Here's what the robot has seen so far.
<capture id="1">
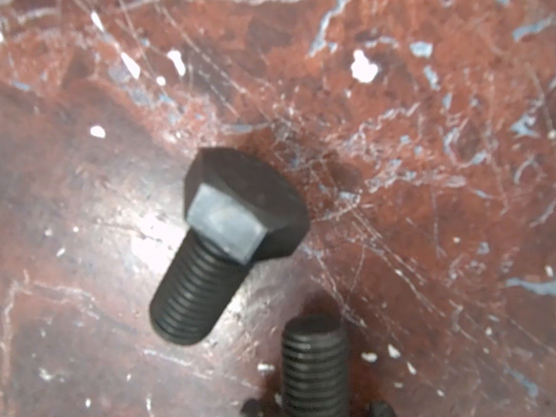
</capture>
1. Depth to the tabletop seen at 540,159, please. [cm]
7.7 centimeters
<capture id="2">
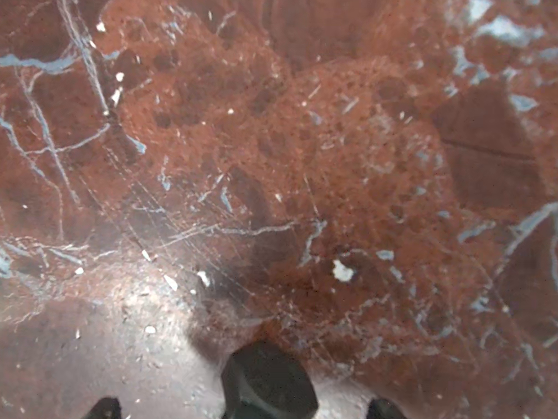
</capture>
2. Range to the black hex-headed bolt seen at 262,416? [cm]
9.4 centimeters
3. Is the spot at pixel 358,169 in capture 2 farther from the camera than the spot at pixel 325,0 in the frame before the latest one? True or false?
true
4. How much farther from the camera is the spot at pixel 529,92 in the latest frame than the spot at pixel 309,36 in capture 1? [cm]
2.0 centimeters
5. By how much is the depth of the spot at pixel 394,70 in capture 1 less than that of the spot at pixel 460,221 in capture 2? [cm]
2.8 centimeters
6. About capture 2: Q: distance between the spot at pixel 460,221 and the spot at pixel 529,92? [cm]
3.4 centimeters
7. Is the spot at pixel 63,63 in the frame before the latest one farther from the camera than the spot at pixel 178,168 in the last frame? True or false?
false
